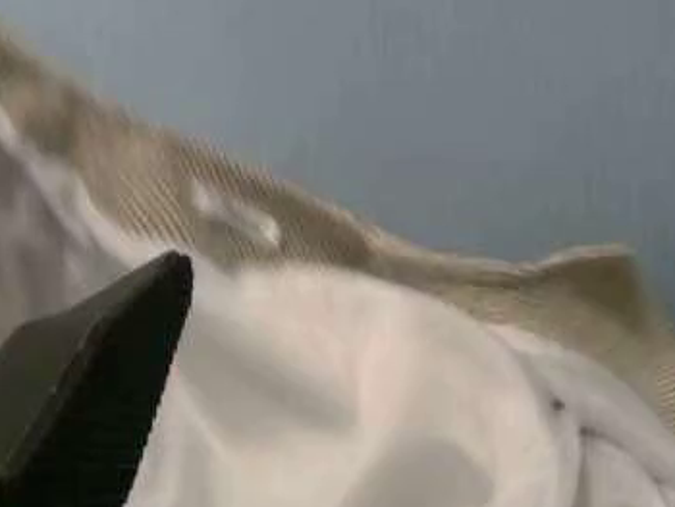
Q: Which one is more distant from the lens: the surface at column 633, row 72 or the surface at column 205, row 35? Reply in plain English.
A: As for the surface at column 633, row 72 and the surface at column 205, row 35, the farther away is the surface at column 205, row 35.
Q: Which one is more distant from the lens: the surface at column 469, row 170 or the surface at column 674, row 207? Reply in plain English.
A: As for the surface at column 469, row 170 and the surface at column 674, row 207, the farther away is the surface at column 469, row 170.
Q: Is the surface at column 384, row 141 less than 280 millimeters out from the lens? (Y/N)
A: N
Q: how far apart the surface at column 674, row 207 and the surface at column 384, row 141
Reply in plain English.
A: The surface at column 674, row 207 and the surface at column 384, row 141 are 263 millimeters apart.
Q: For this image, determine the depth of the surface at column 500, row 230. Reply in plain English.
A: Measured from the camera, the surface at column 500, row 230 is 561 millimeters away.
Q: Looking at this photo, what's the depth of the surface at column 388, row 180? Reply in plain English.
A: The z-distance from the camera to the surface at column 388, row 180 is 619 millimeters.
